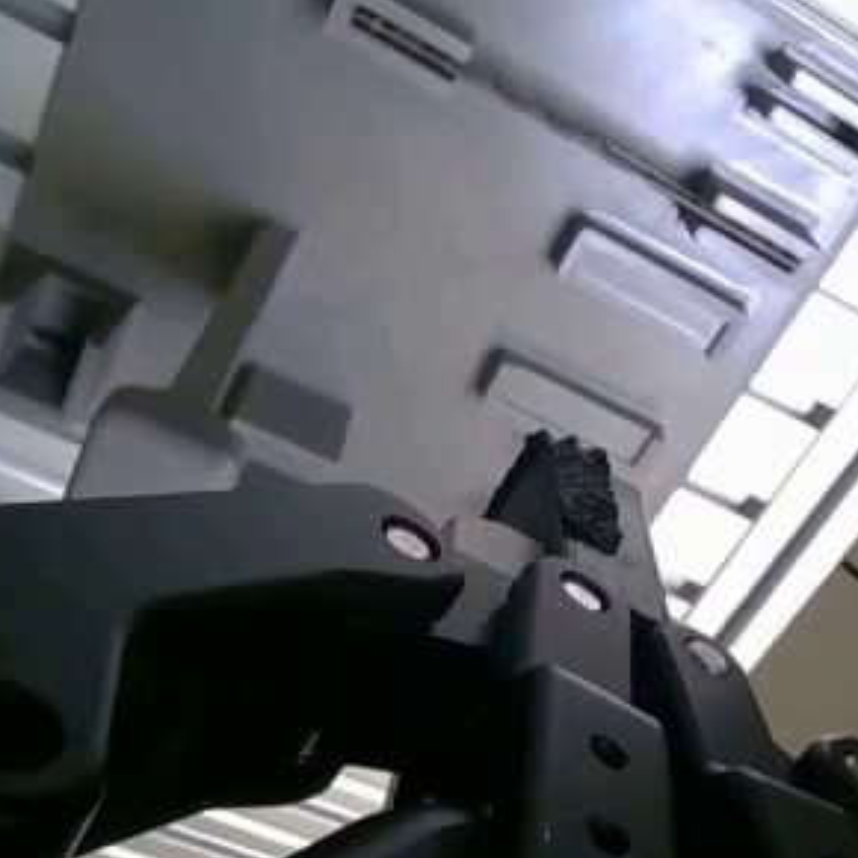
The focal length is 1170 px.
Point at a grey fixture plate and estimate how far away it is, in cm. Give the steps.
Pixel: (566, 161)
Opposite edges: (62, 67), (819, 274)
Apparent size = √((819 − 62)² + (274 − 67)²) = 785 px
Real size ≈ 22.0 cm
Depth = focal length × real size / apparent size = 1170 × 22.0 / 785 = 32.8 cm
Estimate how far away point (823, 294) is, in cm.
36.2
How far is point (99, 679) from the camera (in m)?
0.08
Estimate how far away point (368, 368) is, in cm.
36.2
